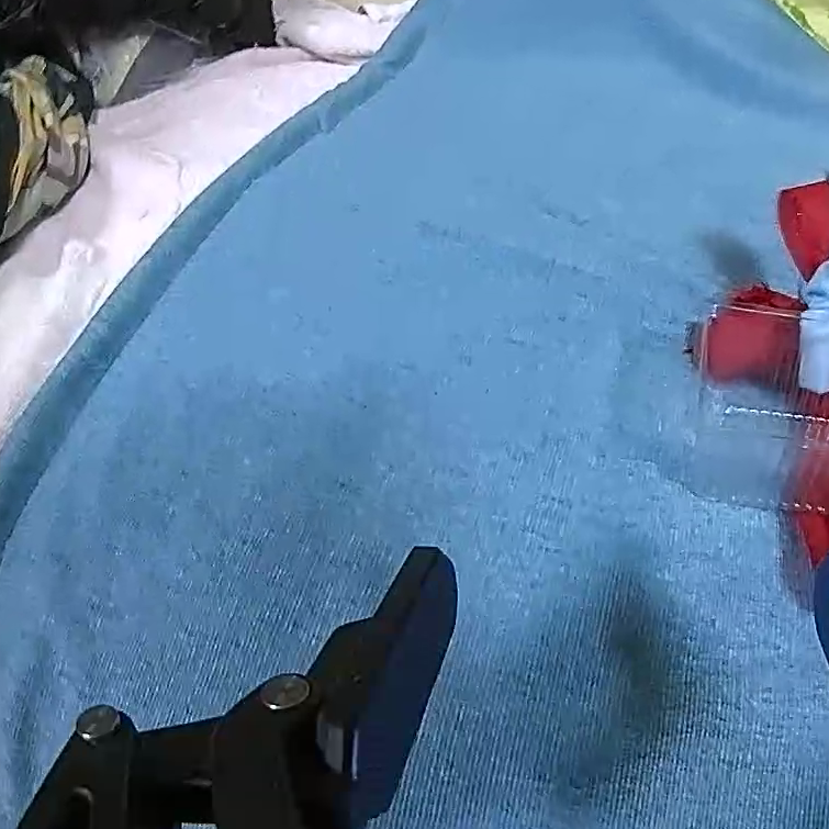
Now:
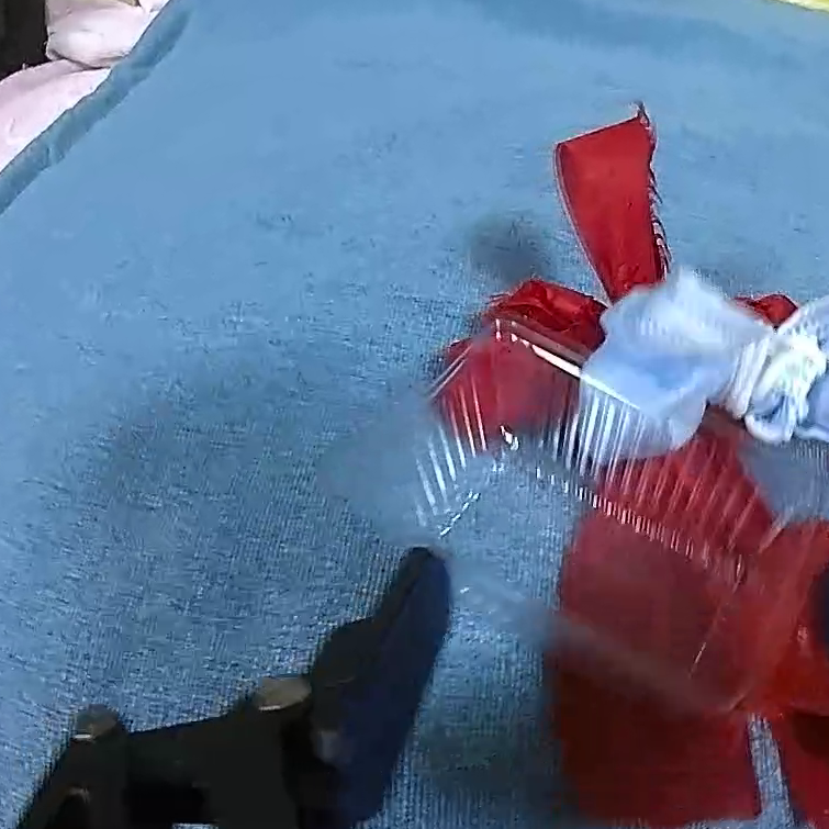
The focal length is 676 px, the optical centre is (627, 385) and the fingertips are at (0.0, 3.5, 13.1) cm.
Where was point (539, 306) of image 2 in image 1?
[762, 299]
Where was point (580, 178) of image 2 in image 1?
[793, 216]
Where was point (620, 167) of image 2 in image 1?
[817, 213]
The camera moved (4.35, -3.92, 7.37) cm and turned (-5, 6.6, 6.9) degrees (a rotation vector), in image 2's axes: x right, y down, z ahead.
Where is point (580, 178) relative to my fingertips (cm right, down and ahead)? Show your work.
In image 1: (793, 216)
Lens distortion: too large to triangulate
Estimated depth ≈ 15.6 cm
Right of the camera ≈ -1.1 cm
Down from the camera ≈ -5.0 cm
Offset = (right, down, depth) - fingertips = (-1.1, -5.0, 15.6) - (0.0, 3.5, 13.1) = (-1.1, -8.5, 2.5) cm
Between the fingers? no
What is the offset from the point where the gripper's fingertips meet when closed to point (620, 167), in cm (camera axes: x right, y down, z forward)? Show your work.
In image 1: (817, 213)
Lens distortion: too large to triangulate
Estimated depth ≈ 15.7 cm
Right of the camera ≈ -0.2 cm
Down from the camera ≈ -5.3 cm
Offset = (right, down, depth) - fingertips = (-0.2, -5.3, 15.7) - (0.0, 3.5, 13.1) = (-0.2, -8.8, 2.6) cm
Between the fingers? no
